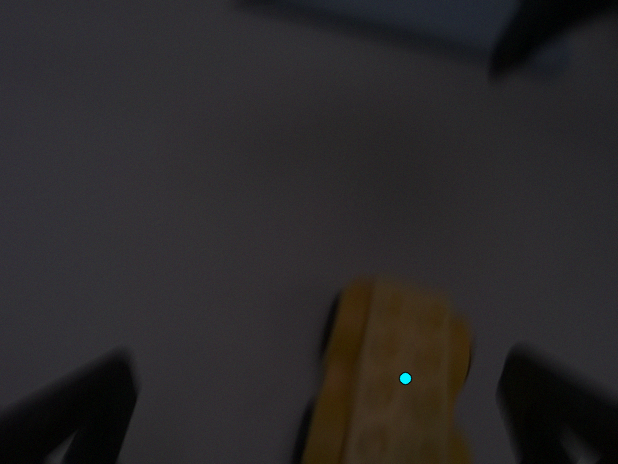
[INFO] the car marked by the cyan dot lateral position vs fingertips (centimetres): 3.0 right
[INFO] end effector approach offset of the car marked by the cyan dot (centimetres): 2.6
